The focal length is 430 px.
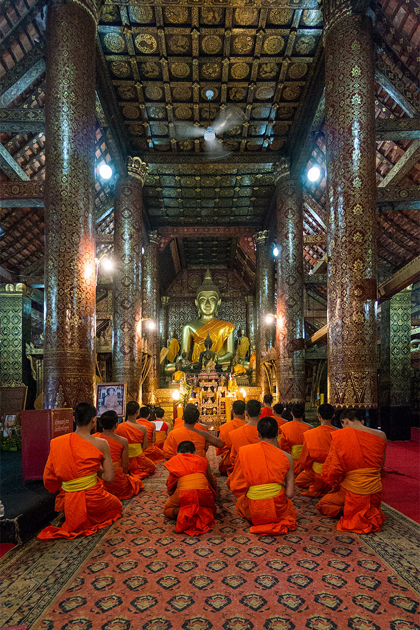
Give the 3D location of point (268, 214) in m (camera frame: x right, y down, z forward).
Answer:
(2.08, -3.59, 15.44)

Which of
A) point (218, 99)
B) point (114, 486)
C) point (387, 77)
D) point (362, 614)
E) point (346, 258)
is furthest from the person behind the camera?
point (218, 99)

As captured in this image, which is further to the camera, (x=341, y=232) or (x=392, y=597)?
(x=341, y=232)

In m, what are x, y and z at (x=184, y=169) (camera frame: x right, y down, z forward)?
(-0.73, -4.20, 12.41)

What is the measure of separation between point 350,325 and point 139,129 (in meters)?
8.06

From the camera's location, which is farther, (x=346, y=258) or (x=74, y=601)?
(x=346, y=258)

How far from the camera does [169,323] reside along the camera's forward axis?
21.8 m

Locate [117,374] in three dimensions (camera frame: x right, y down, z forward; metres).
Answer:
(-2.30, 1.47, 10.73)

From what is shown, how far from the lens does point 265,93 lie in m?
10.1

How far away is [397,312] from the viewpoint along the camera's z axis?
10461 mm

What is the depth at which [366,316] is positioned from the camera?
6.11 m

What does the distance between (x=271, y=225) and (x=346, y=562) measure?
13.0m

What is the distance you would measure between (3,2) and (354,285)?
23.4ft

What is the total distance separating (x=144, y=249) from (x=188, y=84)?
685 centimetres

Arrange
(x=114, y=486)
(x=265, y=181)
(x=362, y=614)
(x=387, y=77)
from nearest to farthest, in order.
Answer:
(x=362, y=614) < (x=114, y=486) < (x=387, y=77) < (x=265, y=181)

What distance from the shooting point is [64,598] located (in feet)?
9.18

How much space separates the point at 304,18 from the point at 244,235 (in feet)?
28.6

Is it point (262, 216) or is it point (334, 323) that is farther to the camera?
point (262, 216)

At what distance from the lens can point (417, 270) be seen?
23.9 ft

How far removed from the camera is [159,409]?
8680 mm

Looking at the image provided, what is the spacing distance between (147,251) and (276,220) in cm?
527

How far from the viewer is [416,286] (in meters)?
14.2

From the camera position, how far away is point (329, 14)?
23.1 ft
